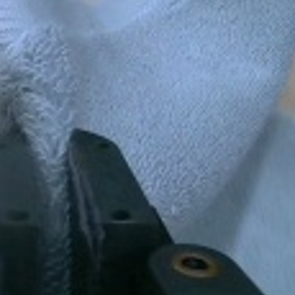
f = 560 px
Query: Measure how far the towel seen at (167,78) and point (178,170) are from each other. Give it in cm. A rough figure will do. Digits only.
Result: 4
Query: Is the towel seen at (167,78) or point (60,137) the nearer one?
Result: point (60,137)
Query: Need depth of point (222,119) from the camera. Give it in cm. A rough figure will do. Digits only.
Result: 19
Query: Find the distance between point (222,119) and point (29,265). Give it in cm. A rough figure will do. Digits only.
Result: 13
Query: Point (178,170) closer than 20 cm to the lens? True or false?
Result: true
